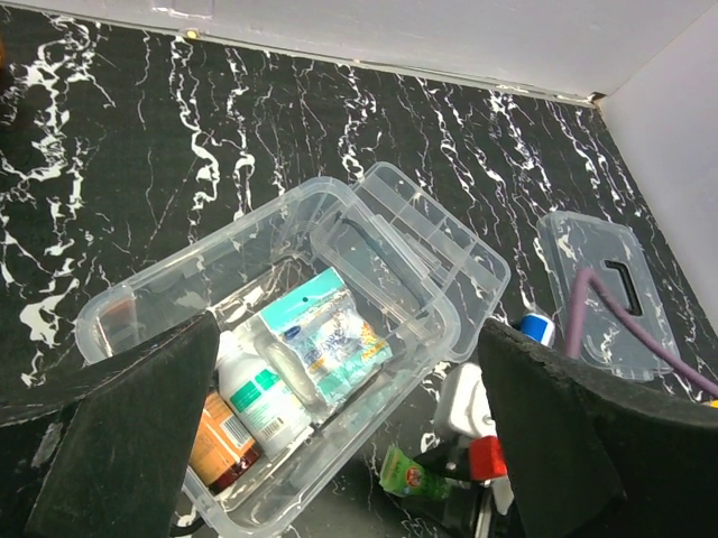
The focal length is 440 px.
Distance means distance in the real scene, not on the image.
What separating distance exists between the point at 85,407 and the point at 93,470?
0.041ft

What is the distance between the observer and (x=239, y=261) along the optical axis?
1.152 ft

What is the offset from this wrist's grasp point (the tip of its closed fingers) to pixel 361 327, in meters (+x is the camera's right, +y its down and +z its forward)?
(0.011, 0.029, 0.230)

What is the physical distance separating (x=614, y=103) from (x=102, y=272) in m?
0.919

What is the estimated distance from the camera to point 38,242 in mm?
360

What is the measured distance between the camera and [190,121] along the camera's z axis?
468 millimetres

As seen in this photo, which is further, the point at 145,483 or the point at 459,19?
the point at 459,19

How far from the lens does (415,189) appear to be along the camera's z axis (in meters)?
0.513

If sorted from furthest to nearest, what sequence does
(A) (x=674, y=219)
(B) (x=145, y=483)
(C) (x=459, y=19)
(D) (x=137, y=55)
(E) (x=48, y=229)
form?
(A) (x=674, y=219) → (C) (x=459, y=19) → (D) (x=137, y=55) → (E) (x=48, y=229) → (B) (x=145, y=483)

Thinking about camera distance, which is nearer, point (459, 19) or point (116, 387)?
point (116, 387)

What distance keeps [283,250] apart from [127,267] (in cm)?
13.6

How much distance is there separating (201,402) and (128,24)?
53.9 centimetres

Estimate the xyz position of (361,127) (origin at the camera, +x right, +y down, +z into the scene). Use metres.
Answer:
(0.014, -0.185, 0.560)

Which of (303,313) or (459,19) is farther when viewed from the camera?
(459,19)

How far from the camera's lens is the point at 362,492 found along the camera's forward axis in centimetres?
36.9

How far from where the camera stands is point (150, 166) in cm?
42.8

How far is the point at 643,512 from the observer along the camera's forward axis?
0.066m

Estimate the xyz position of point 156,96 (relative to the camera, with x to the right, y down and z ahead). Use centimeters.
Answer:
(-20.8, -18.7, 46.6)

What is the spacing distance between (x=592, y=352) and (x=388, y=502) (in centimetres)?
32.5

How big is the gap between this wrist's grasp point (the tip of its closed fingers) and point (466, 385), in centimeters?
11.7

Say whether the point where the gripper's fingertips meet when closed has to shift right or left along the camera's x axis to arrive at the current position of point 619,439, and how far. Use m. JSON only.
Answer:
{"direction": "right", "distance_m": 0.045}

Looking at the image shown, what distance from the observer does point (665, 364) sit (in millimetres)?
569

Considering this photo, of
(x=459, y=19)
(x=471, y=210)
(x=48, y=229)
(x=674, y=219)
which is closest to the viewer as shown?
(x=48, y=229)

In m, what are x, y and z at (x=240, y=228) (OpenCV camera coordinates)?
(-0.074, -0.029, 0.294)

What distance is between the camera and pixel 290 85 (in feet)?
1.791

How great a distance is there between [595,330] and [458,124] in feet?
1.102

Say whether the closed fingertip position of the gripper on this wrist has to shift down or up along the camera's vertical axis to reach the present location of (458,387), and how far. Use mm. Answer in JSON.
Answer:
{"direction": "down", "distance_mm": 43}
